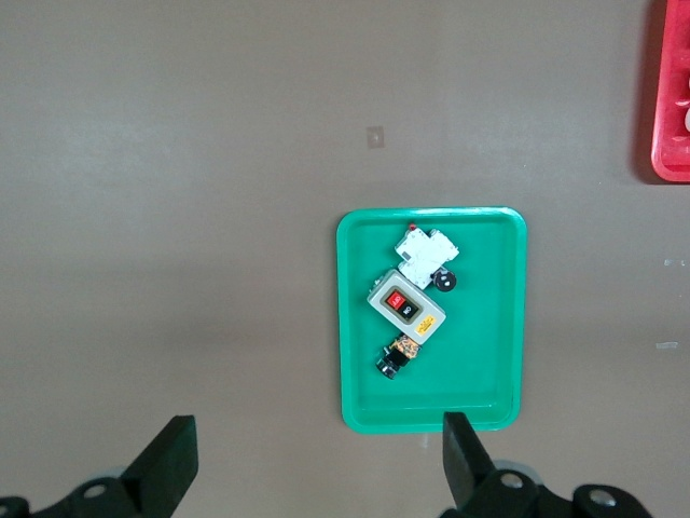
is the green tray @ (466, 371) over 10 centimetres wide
Yes
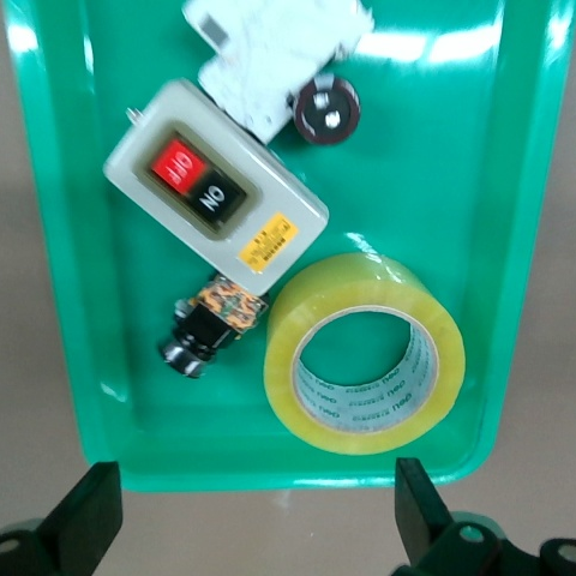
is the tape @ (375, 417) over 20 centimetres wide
No
